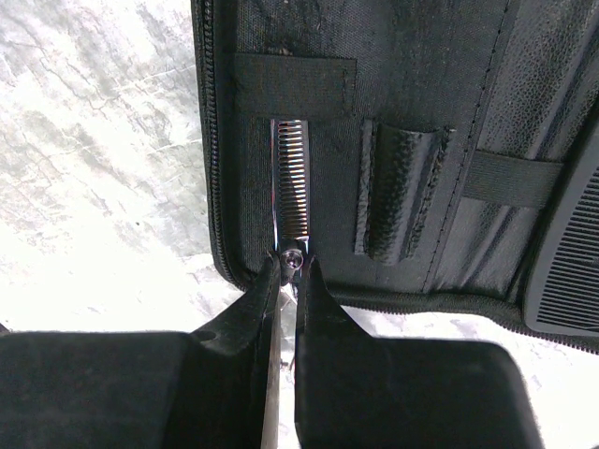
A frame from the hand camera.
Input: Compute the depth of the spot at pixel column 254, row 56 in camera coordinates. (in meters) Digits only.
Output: 0.111
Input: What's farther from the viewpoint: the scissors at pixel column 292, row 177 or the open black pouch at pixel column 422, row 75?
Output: scissors
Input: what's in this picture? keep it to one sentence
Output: a black gripper is reaching over an open black zip case on a pale, marbled surface, with a metal tool with a toothed blade between its fingers and a black comb off to the right.
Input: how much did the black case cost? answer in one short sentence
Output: i can't tell what it cost from a photo.
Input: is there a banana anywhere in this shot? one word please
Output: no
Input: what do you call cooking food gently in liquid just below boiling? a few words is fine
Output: simmering, or poaching
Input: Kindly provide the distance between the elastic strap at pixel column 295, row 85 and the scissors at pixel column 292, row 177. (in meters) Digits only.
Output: 0.032
